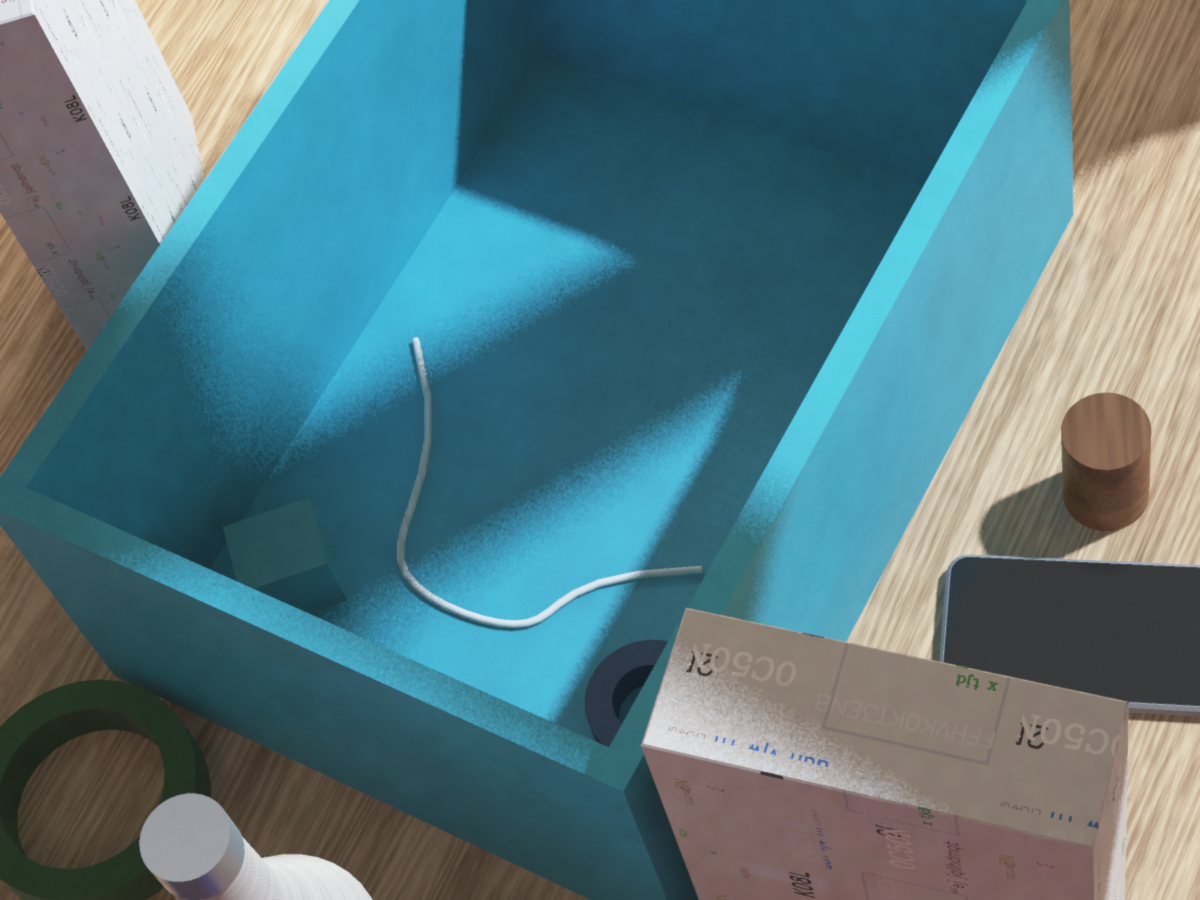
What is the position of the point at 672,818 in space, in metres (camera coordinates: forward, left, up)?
(1.001, -0.027, -0.137)

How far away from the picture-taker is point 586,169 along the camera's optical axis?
133.4 cm

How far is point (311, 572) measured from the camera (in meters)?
1.206

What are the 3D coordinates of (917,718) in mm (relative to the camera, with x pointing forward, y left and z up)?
(931, -110, -93)

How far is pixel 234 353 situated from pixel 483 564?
149 millimetres

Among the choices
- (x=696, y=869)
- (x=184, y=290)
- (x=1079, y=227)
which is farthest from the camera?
(x=1079, y=227)

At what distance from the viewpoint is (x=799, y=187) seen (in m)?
1.308

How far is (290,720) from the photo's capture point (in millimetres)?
1145

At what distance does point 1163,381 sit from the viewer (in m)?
1.226

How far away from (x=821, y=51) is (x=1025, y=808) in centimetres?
45.5

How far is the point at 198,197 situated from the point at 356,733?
0.241 metres

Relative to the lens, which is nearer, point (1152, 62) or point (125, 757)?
point (125, 757)

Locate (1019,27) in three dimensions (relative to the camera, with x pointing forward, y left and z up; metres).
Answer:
(1.126, -0.176, 0.177)

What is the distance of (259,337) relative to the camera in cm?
122.0

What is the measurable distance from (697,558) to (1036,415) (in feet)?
0.553

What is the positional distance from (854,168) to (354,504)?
0.961 ft

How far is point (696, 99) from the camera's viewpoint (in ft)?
4.381

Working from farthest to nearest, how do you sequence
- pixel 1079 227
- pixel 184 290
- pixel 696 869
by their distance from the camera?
pixel 1079 227, pixel 184 290, pixel 696 869

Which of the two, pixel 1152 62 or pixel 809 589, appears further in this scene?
pixel 1152 62

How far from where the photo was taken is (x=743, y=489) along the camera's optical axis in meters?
1.231

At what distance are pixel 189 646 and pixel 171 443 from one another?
0.346 ft

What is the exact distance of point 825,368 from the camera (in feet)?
3.478
